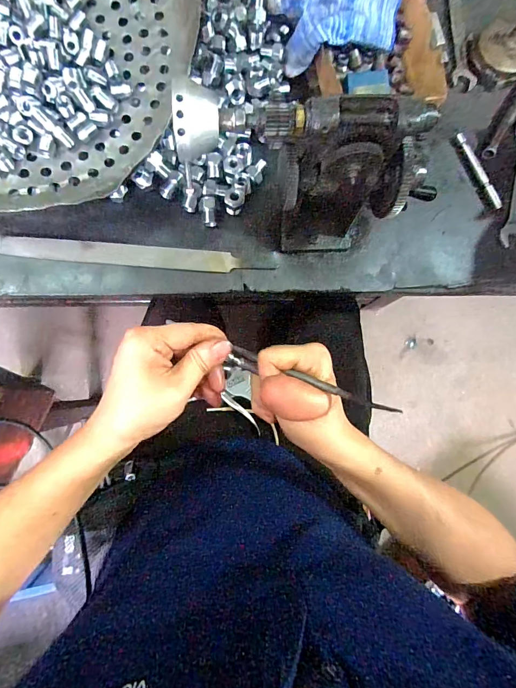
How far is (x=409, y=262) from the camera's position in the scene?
0.451 m

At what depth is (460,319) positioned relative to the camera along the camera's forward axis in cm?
107.0

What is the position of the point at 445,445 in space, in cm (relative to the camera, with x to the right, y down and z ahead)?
(52.9, 28.5, 104.4)

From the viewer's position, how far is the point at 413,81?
462mm

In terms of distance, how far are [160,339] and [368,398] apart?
0.408 metres

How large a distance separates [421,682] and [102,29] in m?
0.696

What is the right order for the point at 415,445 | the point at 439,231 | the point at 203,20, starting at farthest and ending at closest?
the point at 415,445 → the point at 439,231 → the point at 203,20

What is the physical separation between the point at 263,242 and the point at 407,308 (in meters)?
0.754

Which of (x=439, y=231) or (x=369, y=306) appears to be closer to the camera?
(x=439, y=231)

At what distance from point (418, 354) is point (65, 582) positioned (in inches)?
38.03

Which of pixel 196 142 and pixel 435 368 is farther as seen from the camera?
pixel 435 368

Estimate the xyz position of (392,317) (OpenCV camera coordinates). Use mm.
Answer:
(387, -78, 1052)

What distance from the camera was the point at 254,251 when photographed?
42.0cm

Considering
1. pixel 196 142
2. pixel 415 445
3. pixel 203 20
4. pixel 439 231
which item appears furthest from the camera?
pixel 415 445

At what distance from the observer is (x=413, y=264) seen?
1.482 ft

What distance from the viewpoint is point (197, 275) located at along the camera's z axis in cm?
41.7

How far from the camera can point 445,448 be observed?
3.425ft

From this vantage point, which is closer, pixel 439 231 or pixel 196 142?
pixel 196 142

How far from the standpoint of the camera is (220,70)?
412mm

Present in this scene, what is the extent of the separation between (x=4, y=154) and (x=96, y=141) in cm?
8.7

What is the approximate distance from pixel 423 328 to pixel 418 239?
26.60 inches

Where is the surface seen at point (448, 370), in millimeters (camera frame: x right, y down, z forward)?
(551, 75, 1064)

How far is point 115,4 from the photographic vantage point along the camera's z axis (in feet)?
1.258
